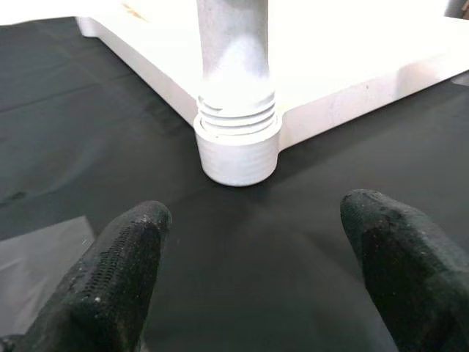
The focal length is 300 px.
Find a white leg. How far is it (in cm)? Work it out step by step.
Location: (237, 122)
Edges: (200, 93), (273, 93)
Size in the image = 273 - 200 = 73 px
Real size ≈ 4.4 cm
Depth = focal length × real size / size in the image = 300 × 4.4 / 73 = 18.1 cm
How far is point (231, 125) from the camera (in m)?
0.18
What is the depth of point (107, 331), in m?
0.06
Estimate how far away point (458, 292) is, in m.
0.06
